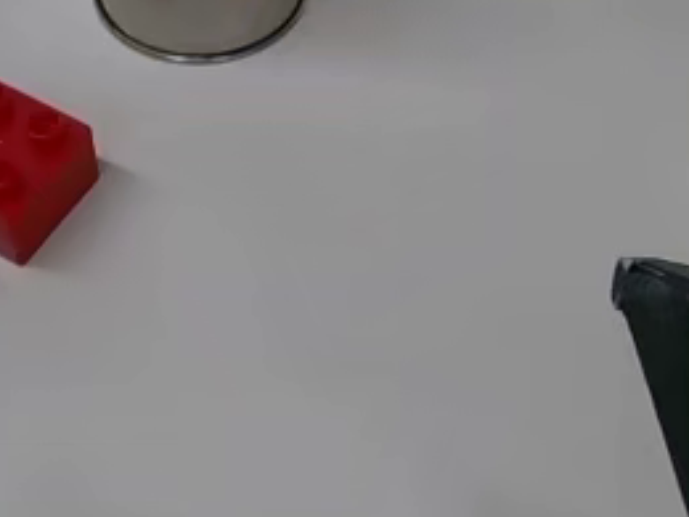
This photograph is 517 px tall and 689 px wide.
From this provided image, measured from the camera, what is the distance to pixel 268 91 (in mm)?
265

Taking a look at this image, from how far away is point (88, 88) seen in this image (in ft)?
0.854

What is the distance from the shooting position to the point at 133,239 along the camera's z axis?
0.778 ft

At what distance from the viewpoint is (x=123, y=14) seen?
26.3 centimetres
